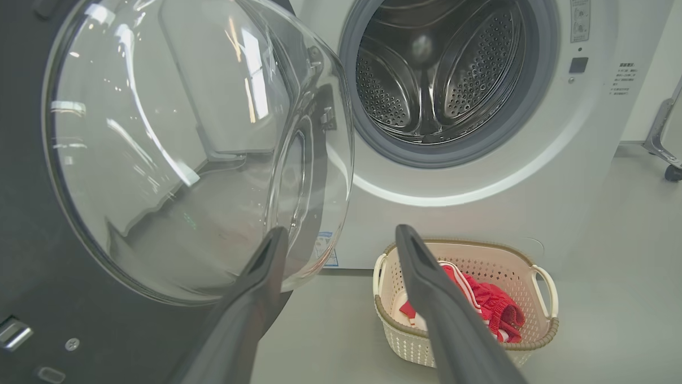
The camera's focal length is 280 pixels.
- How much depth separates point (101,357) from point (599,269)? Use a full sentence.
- The distance from the camera to point (599,269) exceeds that to point (101,357) by 45.6 centimeters.
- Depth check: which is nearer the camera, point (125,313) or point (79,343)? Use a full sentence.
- Between point (125,313) and point (79,343), the lens is nearest to point (79,343).
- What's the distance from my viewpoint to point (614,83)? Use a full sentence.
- From where the picture was taken, point (614,83) is about 37.0 centimeters away.
